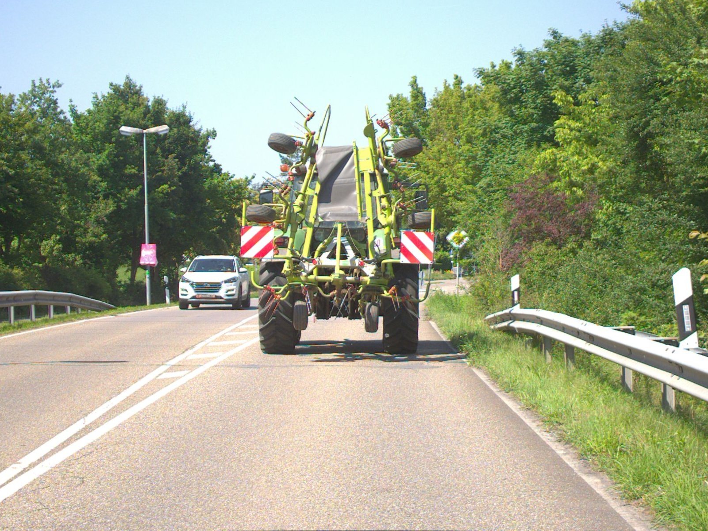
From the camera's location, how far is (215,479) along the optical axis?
9.63 meters

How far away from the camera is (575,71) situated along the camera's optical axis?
4824 cm

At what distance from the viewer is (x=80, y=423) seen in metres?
12.6

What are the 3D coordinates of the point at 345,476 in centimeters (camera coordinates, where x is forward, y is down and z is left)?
(976, 135, 5)

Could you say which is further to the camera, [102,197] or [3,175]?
[102,197]

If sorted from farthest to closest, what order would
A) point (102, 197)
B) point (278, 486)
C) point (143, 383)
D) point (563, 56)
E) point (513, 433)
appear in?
point (102, 197)
point (563, 56)
point (143, 383)
point (513, 433)
point (278, 486)

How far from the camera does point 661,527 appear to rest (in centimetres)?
796

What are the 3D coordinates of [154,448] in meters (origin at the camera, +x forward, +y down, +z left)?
(11.13, 1.33, 1.46)

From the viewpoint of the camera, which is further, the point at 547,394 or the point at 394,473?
the point at 547,394

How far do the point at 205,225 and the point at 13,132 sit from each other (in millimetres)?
23779

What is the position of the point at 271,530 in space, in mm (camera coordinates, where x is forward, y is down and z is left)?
(7736, 1343, 422)

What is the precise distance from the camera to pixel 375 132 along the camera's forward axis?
64.0 ft

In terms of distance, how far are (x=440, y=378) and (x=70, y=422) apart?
247 inches

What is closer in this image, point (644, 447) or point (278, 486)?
point (278, 486)

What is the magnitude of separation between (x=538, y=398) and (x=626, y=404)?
125 cm

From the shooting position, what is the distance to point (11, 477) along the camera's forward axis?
9.63 m

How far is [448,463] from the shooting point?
1051cm

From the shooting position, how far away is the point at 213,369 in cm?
1889

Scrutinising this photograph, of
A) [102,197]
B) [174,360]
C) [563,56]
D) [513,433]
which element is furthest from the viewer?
[102,197]

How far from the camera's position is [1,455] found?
1057 cm

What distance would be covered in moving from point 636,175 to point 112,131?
52.0 meters

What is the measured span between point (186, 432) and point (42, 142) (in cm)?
4579

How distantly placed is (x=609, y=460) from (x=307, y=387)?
659 cm
